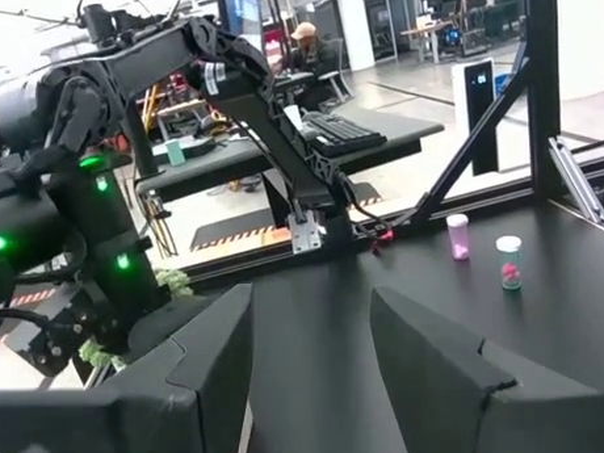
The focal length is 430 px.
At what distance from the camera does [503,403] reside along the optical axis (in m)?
0.056

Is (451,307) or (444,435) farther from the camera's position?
(451,307)

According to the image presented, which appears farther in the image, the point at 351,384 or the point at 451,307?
the point at 451,307

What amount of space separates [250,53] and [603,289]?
1.591ft

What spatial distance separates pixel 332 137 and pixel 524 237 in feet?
1.903

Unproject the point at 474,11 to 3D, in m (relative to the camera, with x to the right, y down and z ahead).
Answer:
(1.950, -2.447, 4.933)

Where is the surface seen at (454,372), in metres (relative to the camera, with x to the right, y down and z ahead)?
(0.023, 0.023, 0.067)

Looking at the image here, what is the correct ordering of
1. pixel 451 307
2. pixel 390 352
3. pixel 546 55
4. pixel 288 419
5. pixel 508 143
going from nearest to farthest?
pixel 390 352 < pixel 288 419 < pixel 451 307 < pixel 546 55 < pixel 508 143

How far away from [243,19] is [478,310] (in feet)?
2.580

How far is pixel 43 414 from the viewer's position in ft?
0.112

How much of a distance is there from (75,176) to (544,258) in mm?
575

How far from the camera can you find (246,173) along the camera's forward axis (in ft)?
3.320

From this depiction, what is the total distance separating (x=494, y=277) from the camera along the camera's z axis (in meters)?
0.575

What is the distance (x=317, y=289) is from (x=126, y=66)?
16.59 inches

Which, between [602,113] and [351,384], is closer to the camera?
[351,384]

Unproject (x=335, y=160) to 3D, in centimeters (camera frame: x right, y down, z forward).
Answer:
(8.0, -16.2, 106.2)

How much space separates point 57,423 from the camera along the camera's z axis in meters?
0.034

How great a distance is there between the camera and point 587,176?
29.02 inches

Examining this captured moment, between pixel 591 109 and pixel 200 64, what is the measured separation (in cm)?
384.4

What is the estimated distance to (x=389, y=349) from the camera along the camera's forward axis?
93 mm

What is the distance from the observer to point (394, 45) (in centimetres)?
513.2

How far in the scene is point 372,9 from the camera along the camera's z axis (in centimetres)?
496.1

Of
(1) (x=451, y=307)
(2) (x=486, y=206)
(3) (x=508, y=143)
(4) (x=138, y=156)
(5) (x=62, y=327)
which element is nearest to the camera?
(5) (x=62, y=327)
